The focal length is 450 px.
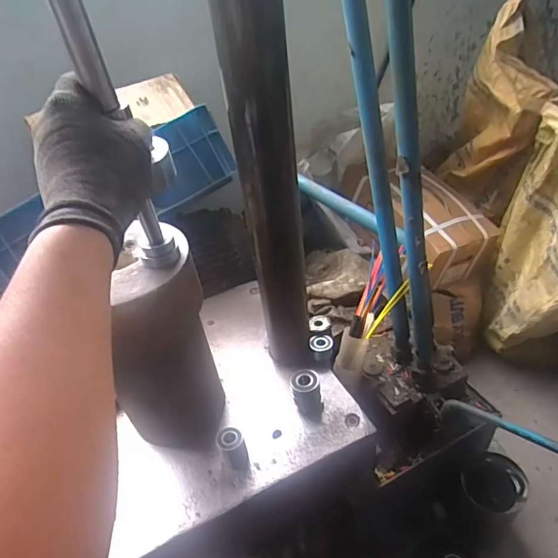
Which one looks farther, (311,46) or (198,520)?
(311,46)

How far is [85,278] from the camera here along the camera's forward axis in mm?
296

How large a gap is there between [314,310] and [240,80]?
19.24 inches

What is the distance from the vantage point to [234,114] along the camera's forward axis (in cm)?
47.2

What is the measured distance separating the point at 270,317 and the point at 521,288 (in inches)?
26.86

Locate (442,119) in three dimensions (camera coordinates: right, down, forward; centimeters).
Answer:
(50.3, -47.2, 144.3)

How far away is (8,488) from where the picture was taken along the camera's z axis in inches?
7.35

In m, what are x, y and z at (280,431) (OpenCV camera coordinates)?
(0.002, 0.209, 0.592)

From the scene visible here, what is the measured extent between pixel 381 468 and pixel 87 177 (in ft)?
2.043

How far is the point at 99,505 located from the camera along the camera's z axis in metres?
0.228

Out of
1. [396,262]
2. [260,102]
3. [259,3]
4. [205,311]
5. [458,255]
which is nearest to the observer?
[259,3]

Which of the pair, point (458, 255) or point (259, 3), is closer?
point (259, 3)

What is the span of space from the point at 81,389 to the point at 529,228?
1049 mm

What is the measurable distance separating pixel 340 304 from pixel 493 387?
58.3 cm

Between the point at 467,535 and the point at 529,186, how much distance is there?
2.450 feet

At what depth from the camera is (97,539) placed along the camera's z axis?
21.9 centimetres

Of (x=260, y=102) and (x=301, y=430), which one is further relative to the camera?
(x=301, y=430)

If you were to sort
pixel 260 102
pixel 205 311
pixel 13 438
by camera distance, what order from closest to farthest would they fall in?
pixel 13 438
pixel 260 102
pixel 205 311

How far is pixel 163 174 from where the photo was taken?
16.76 inches

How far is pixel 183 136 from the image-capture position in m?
0.781

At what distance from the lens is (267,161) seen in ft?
1.621

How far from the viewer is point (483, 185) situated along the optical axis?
122.1cm

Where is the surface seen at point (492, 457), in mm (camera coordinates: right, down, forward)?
(396, 331, 781)
